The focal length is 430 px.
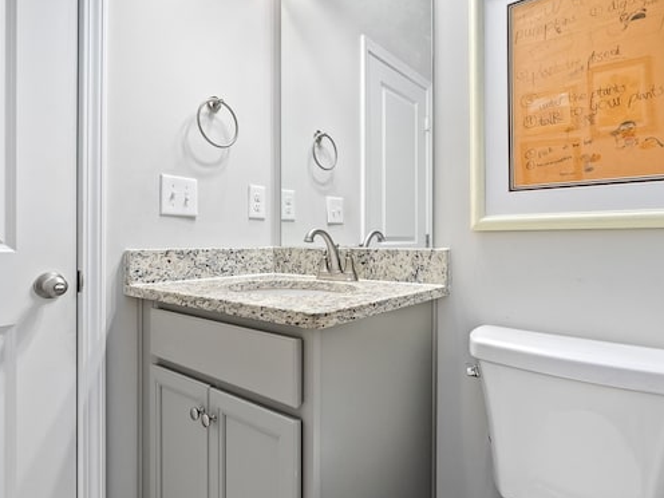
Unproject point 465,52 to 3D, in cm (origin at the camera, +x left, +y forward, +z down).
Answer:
(-36, 117, -53)

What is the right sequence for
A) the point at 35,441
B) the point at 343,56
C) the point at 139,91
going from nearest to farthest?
the point at 35,441, the point at 139,91, the point at 343,56

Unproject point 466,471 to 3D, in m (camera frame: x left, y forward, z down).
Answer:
(-0.37, 1.17, 0.61)

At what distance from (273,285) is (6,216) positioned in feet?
2.28

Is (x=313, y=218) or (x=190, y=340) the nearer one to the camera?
(x=190, y=340)

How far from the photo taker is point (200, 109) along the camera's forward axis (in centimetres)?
133

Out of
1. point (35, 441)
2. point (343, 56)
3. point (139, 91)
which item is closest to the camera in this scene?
point (35, 441)

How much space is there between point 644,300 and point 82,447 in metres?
1.38

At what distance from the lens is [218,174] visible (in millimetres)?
1393

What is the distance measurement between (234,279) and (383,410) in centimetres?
64

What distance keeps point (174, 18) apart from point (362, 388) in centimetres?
119

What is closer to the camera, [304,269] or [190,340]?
[190,340]

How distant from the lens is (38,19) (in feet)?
3.28

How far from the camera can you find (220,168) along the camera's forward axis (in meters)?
1.39

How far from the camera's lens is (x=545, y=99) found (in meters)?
1.04

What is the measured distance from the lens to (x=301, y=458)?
0.81 metres

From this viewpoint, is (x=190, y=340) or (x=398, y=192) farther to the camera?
(x=398, y=192)

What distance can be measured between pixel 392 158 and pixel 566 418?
810mm

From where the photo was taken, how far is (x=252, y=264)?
1477 millimetres

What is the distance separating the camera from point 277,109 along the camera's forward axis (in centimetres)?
159

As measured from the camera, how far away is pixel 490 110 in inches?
44.3

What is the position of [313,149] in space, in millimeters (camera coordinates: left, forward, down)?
(65, 1518, -356)

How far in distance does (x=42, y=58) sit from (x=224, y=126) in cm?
53
